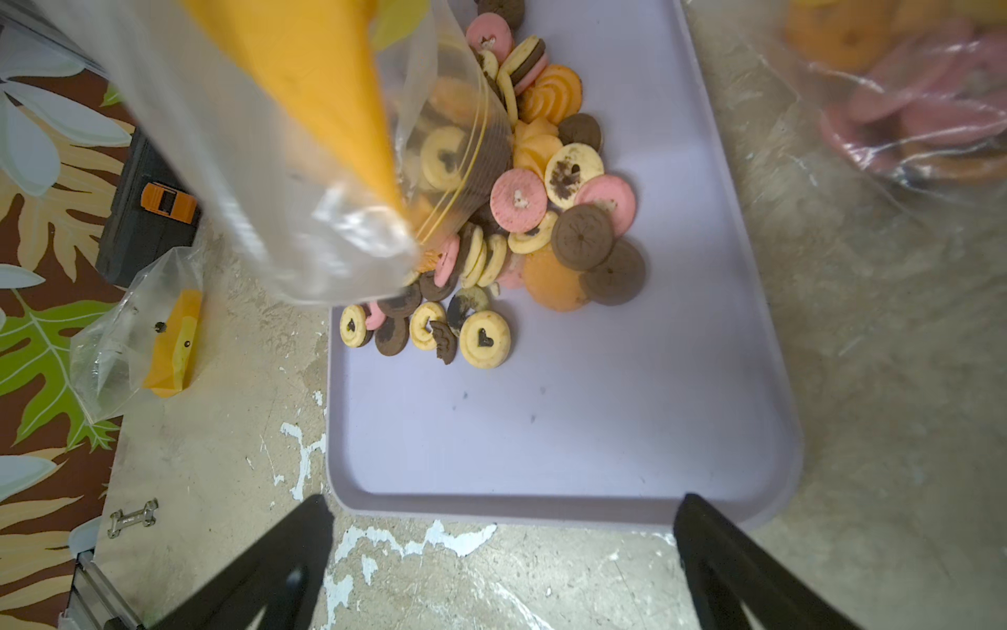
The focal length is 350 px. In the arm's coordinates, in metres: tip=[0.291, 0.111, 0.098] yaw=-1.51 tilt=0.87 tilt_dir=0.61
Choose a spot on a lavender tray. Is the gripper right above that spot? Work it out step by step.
Lavender tray: pixel (544, 426)
Going straight down, the gripper lands at: (598, 472)
Gap right in the image ≈ -0.027 m
Gap up in the image ≈ 0.018 m
Image right, in the arm's axes = (cos(yaw), sin(yaw)) = (cos(-1.51), sin(-1.51)) = (0.061, -0.998)
Image up, in the arm's axes = (-sin(yaw), cos(yaw)) = (0.998, 0.061)
Move = gap right × image right + gap up × image up = -0.027 × (0.061, -0.998) + 0.018 × (0.998, 0.061) = (0.016, 0.028) m
New position = tip + move = (0.291, 0.111) + (0.016, 0.028) = (0.307, 0.139) m
Distance to move = √(0.016² + 0.028²) = 0.032 m
Lined up (within 0.02 m)? 0.032 ≥ 0.02, so no
